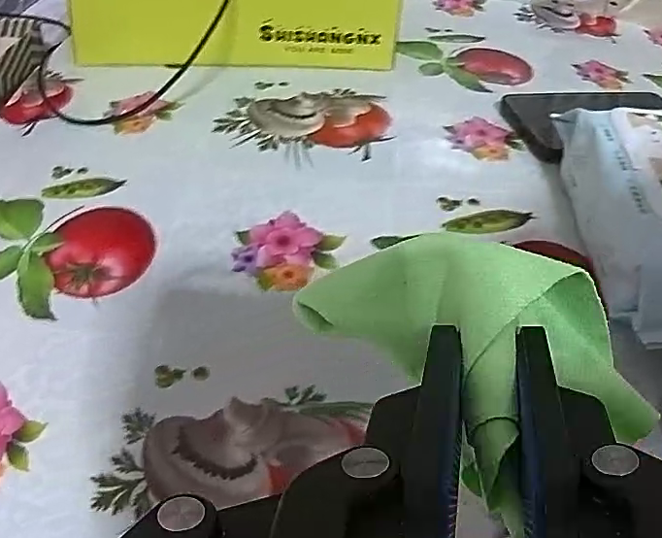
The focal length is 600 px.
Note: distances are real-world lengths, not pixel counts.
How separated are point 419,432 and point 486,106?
1.241ft

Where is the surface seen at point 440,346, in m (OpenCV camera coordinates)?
(0.019, 0.014, 0.107)

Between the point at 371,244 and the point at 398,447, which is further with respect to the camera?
the point at 371,244

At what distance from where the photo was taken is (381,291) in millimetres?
128

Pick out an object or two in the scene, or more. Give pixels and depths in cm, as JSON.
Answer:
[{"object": "limp green cloth", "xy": [476, 310], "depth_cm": 11.2}, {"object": "bench", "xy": [175, 164], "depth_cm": 36.1}]

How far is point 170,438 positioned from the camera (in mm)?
238

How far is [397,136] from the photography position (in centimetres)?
38.8

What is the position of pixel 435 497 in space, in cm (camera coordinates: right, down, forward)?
(1.3, 3.2, 7.8)

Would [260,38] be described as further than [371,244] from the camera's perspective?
Yes

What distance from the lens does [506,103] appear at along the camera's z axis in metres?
0.407

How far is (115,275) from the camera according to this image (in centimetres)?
29.9

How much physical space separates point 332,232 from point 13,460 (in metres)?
0.203

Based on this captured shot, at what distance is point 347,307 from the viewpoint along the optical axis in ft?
0.430

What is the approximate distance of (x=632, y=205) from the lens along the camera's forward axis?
0.256 metres

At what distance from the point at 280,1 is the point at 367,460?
39.9cm

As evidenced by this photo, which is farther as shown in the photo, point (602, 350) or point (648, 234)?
point (648, 234)

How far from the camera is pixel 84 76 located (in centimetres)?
43.8

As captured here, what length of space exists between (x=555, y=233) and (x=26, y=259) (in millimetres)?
302
